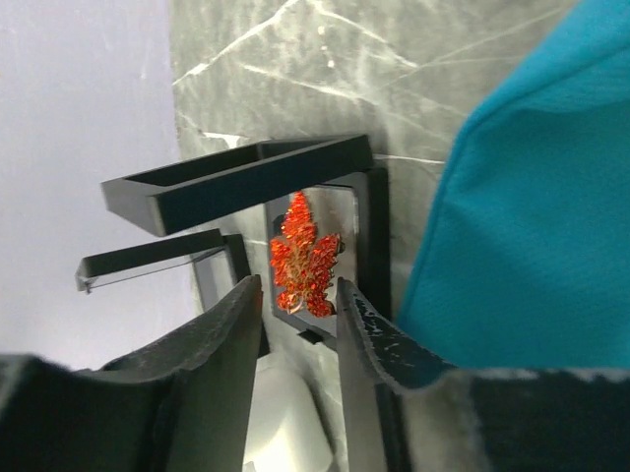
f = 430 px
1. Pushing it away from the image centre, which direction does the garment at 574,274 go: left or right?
right
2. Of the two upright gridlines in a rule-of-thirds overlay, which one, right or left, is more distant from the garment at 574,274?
left
